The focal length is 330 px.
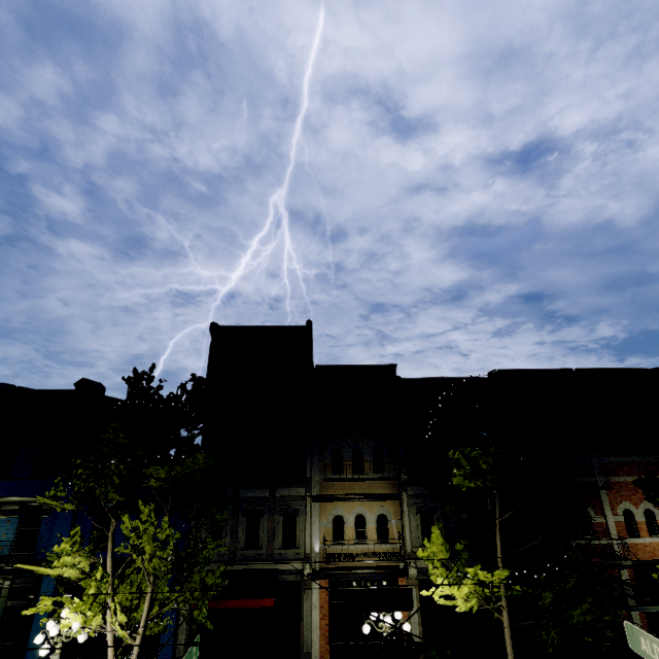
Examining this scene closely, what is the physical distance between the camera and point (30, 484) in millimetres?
14766

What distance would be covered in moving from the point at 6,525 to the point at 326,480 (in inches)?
550

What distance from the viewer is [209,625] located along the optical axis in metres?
10.0

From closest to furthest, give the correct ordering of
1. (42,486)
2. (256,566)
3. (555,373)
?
(256,566) → (42,486) → (555,373)

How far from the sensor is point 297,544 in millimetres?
14383

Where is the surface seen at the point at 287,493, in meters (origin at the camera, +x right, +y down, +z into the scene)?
(-1.89, 7.45, 14.95)

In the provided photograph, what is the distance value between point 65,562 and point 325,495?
30.4ft

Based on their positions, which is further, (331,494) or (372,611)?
(331,494)

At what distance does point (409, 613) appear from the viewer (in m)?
13.4

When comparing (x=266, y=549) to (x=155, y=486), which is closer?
(x=155, y=486)

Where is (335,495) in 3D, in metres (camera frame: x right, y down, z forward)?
(0.26, 7.54, 14.94)

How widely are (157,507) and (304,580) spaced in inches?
282

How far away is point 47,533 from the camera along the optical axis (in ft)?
46.4

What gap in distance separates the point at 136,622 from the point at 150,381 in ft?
26.0

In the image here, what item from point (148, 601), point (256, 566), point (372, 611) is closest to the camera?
point (372, 611)

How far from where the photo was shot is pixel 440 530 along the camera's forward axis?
1229cm

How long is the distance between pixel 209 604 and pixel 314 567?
424cm

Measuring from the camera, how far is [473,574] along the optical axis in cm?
955

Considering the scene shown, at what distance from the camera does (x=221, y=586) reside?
1180cm

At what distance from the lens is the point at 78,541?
31.7 feet

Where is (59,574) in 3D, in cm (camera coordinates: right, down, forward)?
(-866, 784, 1056)

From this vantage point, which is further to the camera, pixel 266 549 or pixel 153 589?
pixel 266 549

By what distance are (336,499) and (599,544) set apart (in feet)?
35.7
